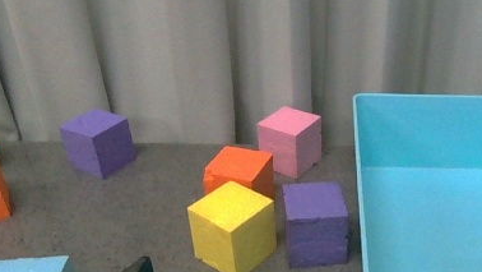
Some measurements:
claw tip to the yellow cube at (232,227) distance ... 36.9 centimeters
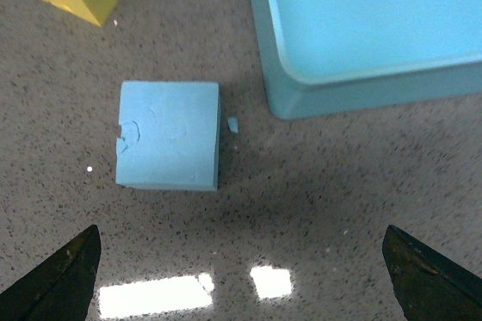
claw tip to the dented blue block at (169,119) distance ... 11.5 centimeters
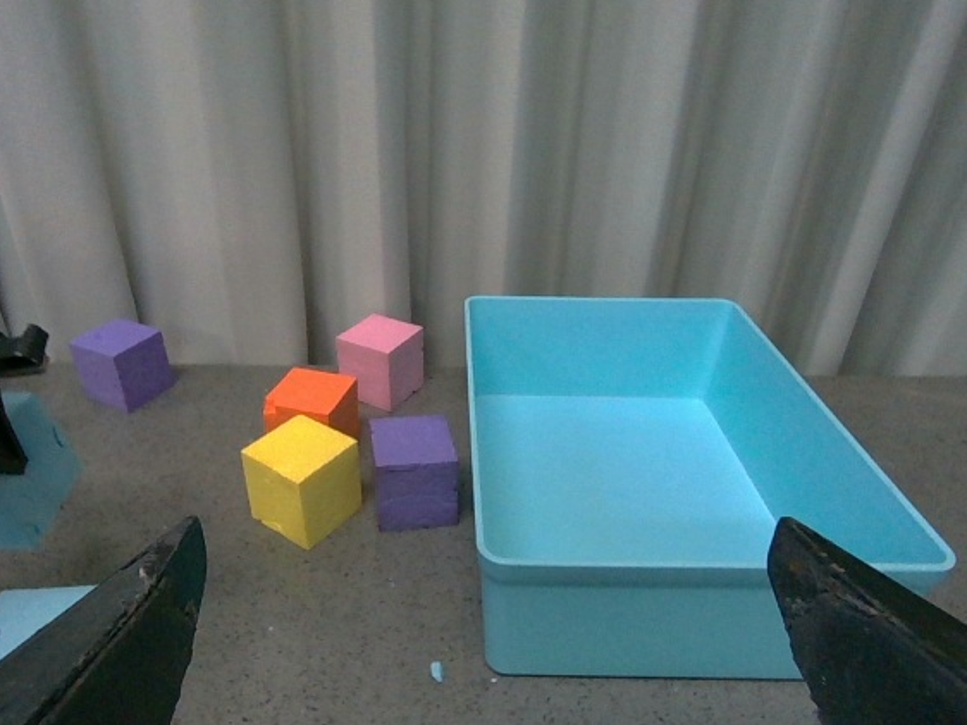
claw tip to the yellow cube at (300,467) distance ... 38.0 centimeters
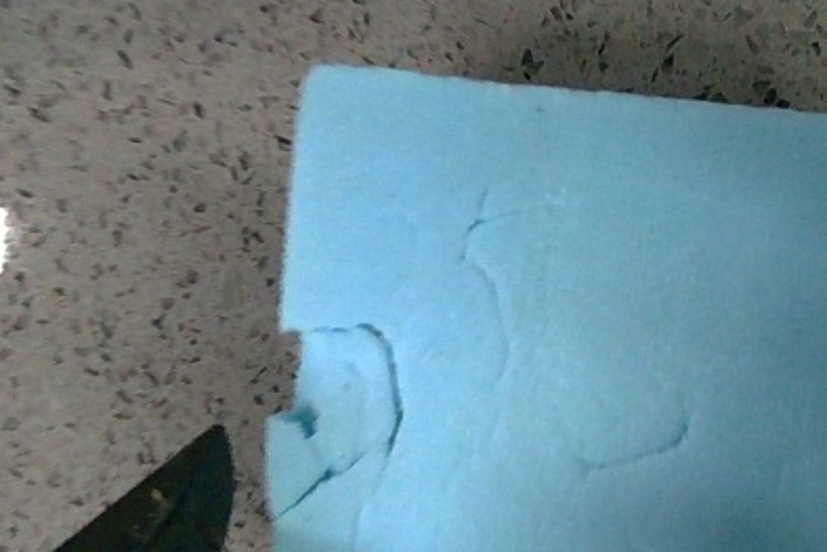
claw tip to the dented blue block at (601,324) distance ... 2.8 centimeters
